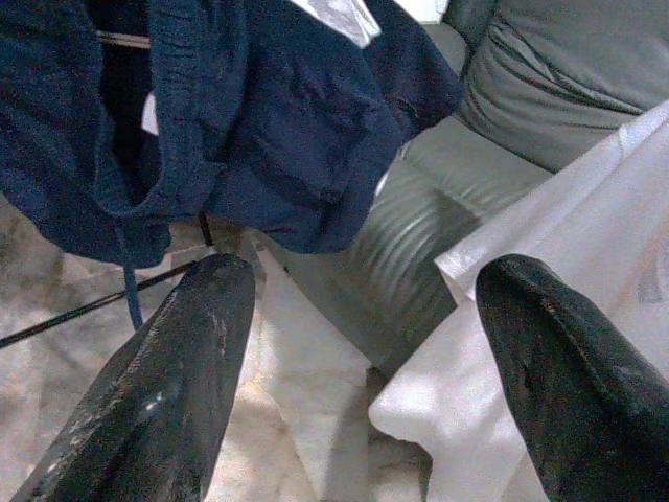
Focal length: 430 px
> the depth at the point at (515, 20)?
85.5 cm or so.
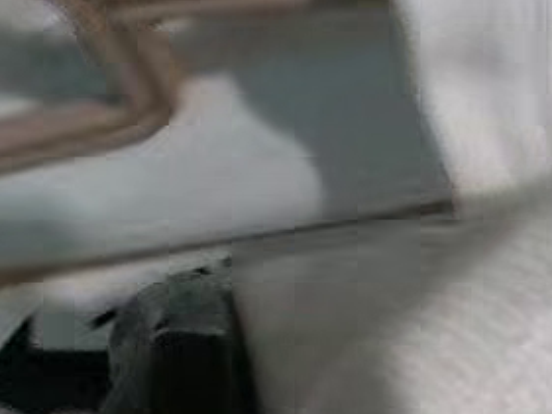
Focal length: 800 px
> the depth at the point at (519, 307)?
6.2 cm or so.
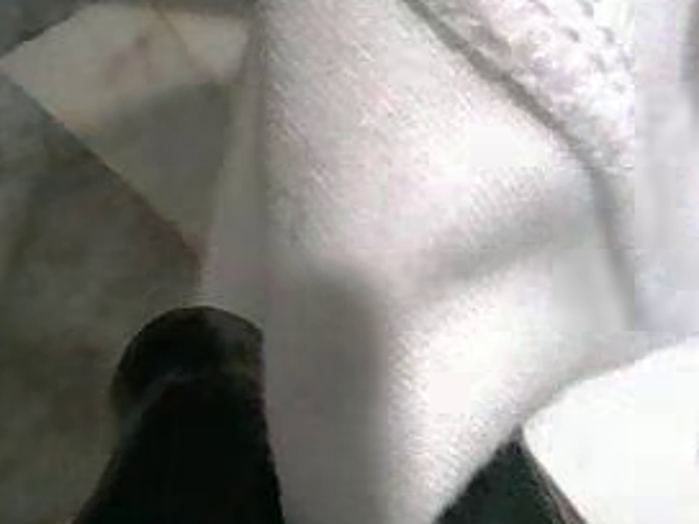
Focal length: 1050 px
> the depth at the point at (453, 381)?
6.2 cm or so.
